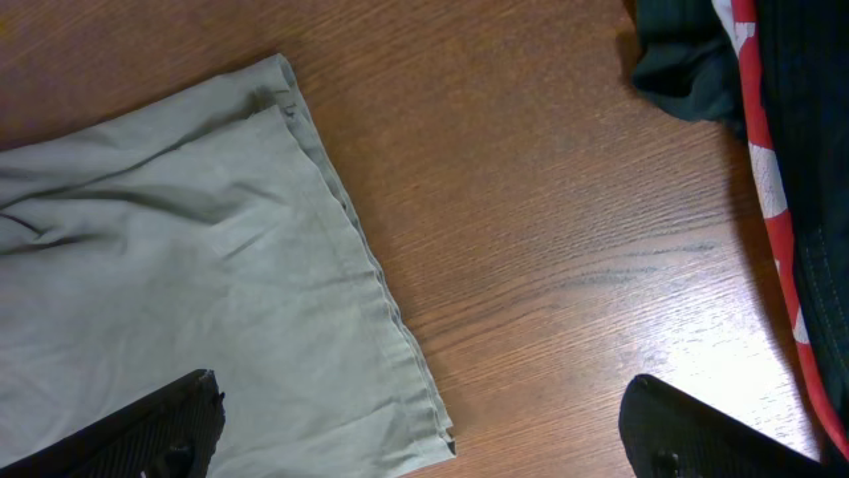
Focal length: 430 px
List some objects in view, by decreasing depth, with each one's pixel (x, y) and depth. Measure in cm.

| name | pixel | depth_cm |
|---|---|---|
| gray cloth | [210, 225] | 27.6 |
| dark green fabric | [689, 68] | 22.3 |
| dark green fabric | [803, 44] | 19.4 |

